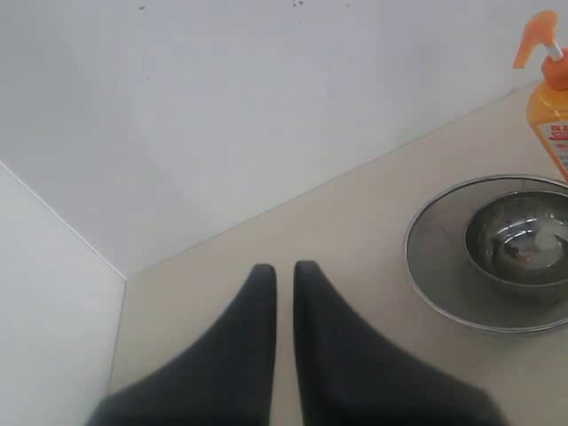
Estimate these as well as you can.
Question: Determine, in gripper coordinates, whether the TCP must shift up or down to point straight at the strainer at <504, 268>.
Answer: down

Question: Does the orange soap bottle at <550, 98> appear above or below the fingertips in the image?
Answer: above

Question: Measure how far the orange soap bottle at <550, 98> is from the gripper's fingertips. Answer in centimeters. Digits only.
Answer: 41.1

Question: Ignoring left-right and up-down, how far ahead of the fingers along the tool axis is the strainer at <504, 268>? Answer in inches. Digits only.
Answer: 12.9

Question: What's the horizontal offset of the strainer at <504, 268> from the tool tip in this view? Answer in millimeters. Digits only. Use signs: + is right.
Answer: 245

